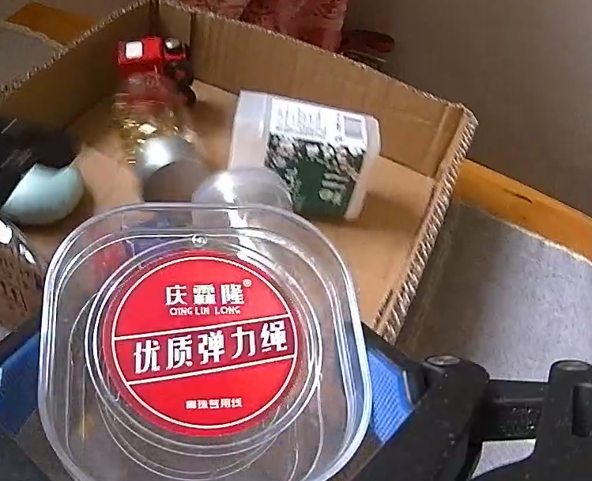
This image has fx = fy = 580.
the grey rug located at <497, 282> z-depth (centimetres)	38.1
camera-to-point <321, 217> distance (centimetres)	36.5
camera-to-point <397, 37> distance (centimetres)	112.0
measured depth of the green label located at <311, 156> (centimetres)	32.2
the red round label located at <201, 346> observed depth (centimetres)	11.3
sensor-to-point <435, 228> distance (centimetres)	29.1
